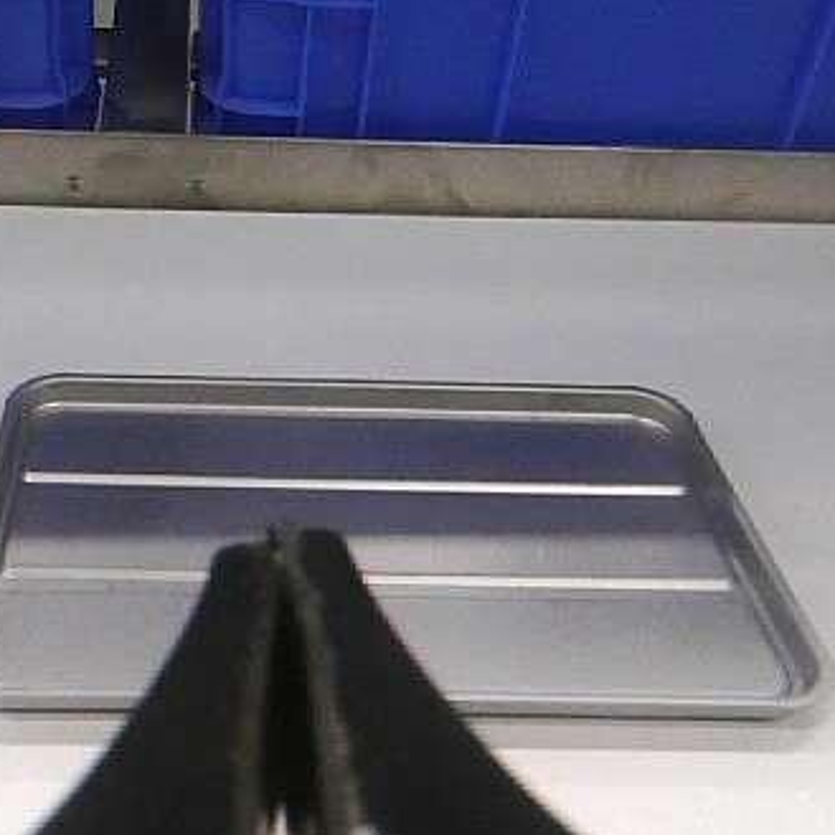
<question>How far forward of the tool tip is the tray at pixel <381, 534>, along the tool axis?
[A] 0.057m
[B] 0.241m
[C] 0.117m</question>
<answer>B</answer>
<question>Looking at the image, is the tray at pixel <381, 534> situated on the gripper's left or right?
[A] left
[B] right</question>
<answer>B</answer>
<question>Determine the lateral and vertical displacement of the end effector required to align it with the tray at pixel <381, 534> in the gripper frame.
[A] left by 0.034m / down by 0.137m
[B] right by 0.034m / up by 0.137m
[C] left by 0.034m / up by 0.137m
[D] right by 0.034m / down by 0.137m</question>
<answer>D</answer>
